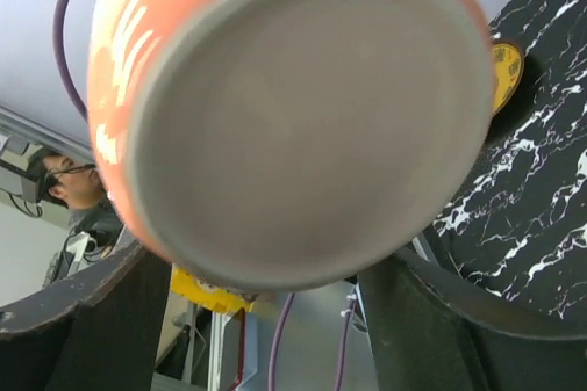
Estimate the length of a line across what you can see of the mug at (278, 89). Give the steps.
Physical size ≈ 7.4 cm
Edge pixels: (87, 89), (493, 89)
Size in the image = 493 - 87 = 406 px
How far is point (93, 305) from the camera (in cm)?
8.2
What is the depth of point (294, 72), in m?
0.071
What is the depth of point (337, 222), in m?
0.088
